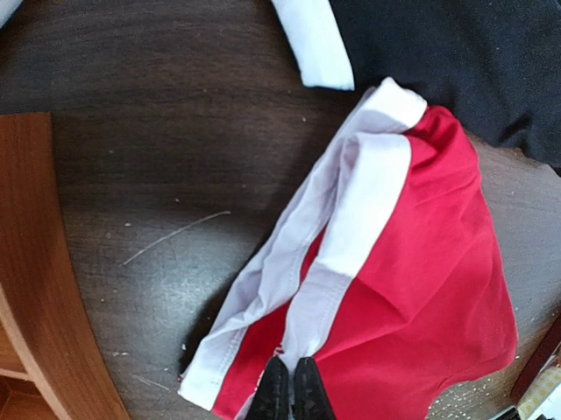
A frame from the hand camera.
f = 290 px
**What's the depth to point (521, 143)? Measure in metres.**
Roughly 0.131 m from the viewpoint.

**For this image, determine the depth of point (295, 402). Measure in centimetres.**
6.6 cm or so.

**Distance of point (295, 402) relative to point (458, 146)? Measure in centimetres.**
They're about 11.2 cm apart.

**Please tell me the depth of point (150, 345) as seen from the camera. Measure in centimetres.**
About 13.1 cm.

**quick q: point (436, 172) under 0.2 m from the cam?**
Yes.

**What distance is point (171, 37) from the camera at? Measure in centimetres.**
Estimated at 8.9 cm.

